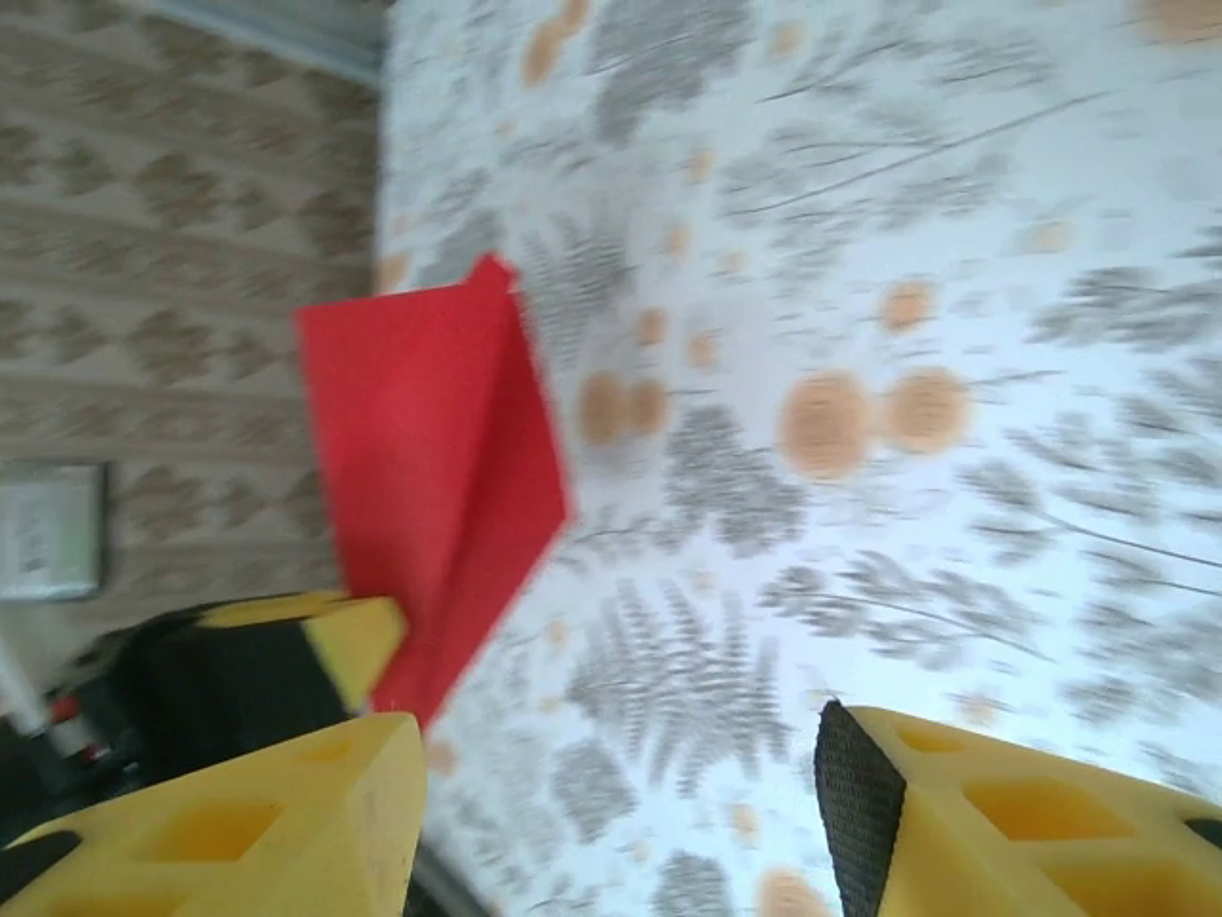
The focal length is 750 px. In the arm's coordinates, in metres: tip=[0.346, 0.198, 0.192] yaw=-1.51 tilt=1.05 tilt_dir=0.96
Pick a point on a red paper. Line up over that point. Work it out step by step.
Red paper: pixel (443, 486)
Going straight down, the gripper lands at: (1159, 634)
Error right in the image ≈ -0.183 m
Error up in the image ≈ 0.050 m
Image right, in the arm's axes = (cos(yaw), sin(yaw)) = (cos(-1.51), sin(-1.51)) = (0.061, -0.998)
Image up, in the arm's axes = (-sin(yaw), cos(yaw)) = (0.998, 0.061)
Move = error right * image right + error up * image up = -0.183 * (0.061, -0.998) + 0.050 * (0.998, 0.061) = (0.039, 0.186) m
Goal = tip + move = (0.346, 0.198) + (0.039, 0.186) = (0.385, 0.384) m
Distance to move = sqrt(0.039^2 + 0.186^2) = 0.190 m
Already lined up (within 0.02 m)? 0.190 >= 0.02, so no
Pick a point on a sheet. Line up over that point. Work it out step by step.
Sheet: pixel (871, 266)
Going straight down, the gripper lands at: (1159, 634)
Error right in the image ≈ -0.076 m
Error up in the image ≈ 0.127 m
Image right, in the arm's axes = (cos(yaw), sin(yaw)) = (cos(-1.51), sin(-1.51)) = (0.061, -0.998)
Image up, in the arm's axes = (-sin(yaw), cos(yaw)) = (0.998, 0.061)
Move = error right * image right + error up * image up = -0.076 * (0.061, -0.998) + 0.127 * (0.998, 0.061) = (0.122, 0.084) m
Goal = tip + move = (0.346, 0.198) + (0.122, 0.084) = (0.468, 0.282) m
Distance to move = sqrt(0.122^2 + 0.084^2) = 0.148 m
Already lined up (within 0.02 m)? 0.148 >= 0.02, so no
